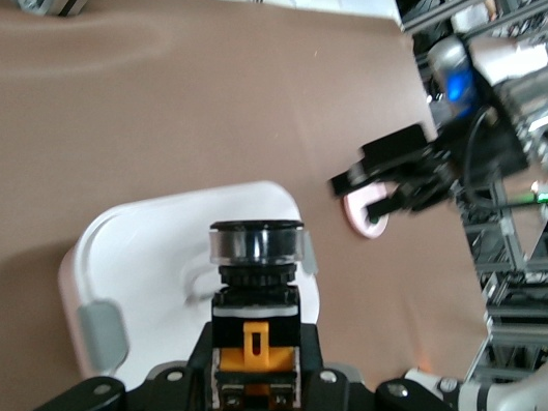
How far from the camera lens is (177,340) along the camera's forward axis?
433mm

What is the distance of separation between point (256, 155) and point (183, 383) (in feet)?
2.25

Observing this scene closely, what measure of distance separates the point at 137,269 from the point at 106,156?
229 millimetres

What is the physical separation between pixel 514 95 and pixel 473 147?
0.05m

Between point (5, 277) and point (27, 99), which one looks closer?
point (5, 277)

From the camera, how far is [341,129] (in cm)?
100.9

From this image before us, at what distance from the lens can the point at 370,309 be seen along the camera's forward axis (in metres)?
0.96

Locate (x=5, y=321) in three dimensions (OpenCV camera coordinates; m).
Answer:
(-0.303, 0.131, 0.458)

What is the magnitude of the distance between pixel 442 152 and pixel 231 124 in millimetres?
458

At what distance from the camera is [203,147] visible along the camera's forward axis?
69.7cm

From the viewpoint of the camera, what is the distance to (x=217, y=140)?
72.1cm

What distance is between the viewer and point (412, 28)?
144.8 centimetres

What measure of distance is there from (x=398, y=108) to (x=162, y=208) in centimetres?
101.6

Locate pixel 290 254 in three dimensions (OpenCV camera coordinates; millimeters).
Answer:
(6, 18, 148)

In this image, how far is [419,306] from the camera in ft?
3.73

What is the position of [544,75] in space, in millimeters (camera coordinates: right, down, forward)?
(233, -113, 337)

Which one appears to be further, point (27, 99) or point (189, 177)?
point (189, 177)

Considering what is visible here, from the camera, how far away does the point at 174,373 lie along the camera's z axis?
0.12 m

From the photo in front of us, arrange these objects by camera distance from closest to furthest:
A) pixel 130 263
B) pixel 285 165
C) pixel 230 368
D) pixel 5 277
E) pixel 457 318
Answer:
pixel 230 368
pixel 130 263
pixel 5 277
pixel 285 165
pixel 457 318

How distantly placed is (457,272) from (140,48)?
122.0cm

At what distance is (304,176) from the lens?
87.4 centimetres

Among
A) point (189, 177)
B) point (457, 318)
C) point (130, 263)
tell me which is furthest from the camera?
point (457, 318)

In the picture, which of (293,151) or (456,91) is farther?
(293,151)
